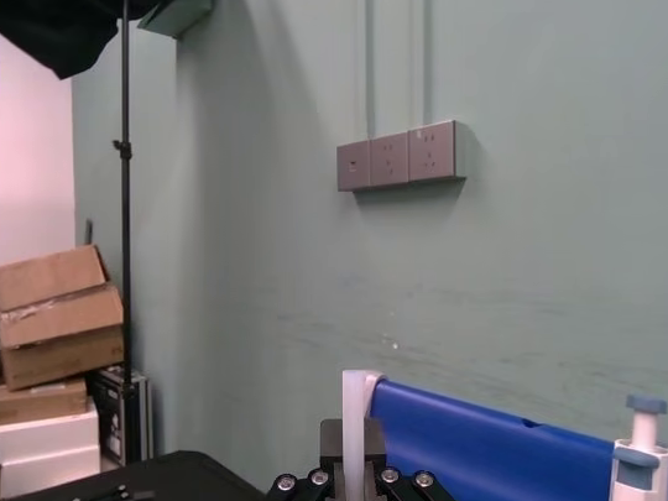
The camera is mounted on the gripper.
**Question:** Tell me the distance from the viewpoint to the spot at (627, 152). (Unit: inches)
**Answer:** roughly 23.9 inches

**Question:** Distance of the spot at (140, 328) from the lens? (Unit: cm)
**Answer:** roughly 177.8 centimetres

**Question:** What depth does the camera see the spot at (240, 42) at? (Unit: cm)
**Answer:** roughly 123.0 centimetres

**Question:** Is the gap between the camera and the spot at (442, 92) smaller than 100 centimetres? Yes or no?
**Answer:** yes

